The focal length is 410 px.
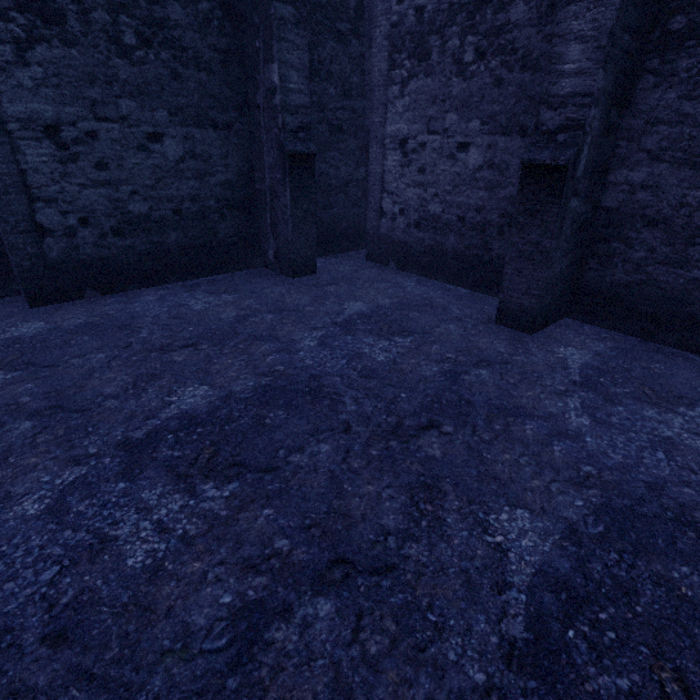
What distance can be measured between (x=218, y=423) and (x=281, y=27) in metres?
6.43

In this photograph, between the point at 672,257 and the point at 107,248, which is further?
the point at 107,248

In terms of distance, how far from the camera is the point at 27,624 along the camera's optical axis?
226 cm

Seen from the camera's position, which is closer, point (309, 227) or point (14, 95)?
point (14, 95)

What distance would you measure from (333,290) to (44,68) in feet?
16.5

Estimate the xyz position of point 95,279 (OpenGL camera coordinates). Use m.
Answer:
(-4.22, 1.16, -7.05)

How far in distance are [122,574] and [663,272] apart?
6.74 meters

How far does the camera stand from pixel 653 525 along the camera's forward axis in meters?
2.84

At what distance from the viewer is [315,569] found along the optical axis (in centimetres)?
255

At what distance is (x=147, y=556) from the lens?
8.65ft

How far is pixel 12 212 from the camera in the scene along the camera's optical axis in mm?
6101

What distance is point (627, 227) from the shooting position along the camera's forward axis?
559 centimetres

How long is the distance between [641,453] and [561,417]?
72 cm

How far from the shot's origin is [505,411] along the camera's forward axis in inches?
163

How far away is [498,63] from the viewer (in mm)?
6316

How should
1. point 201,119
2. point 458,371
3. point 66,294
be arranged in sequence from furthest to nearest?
point 201,119 > point 66,294 > point 458,371

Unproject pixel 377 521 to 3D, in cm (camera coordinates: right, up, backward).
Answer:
(20, -122, -288)

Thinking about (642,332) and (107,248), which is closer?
(642,332)

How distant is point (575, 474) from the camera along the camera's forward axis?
3314mm

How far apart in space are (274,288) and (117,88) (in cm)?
371

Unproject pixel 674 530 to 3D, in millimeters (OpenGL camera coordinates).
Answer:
(2308, -1284, -2801)

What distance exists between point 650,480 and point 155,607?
370 cm

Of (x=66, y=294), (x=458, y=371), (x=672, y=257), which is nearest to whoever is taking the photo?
(x=458, y=371)
